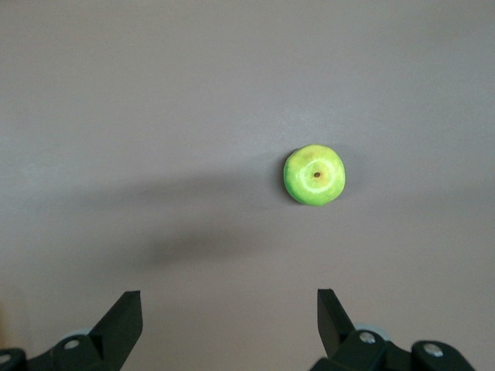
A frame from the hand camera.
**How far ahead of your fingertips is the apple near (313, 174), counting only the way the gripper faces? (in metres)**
~0.220 m

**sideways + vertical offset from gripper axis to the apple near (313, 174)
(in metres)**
0.094 m right, 0.050 m up

